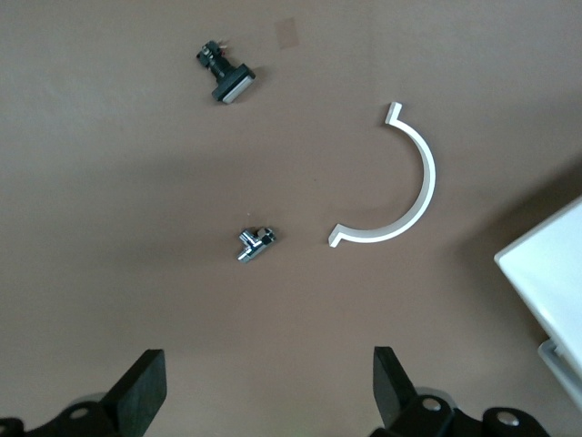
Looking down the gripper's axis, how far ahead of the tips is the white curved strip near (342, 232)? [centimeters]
29.8 cm
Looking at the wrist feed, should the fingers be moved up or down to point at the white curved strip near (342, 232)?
Up
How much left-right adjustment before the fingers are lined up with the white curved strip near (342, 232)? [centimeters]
Right by 7.3 cm
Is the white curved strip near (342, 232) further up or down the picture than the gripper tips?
Up
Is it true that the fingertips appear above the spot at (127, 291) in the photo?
No
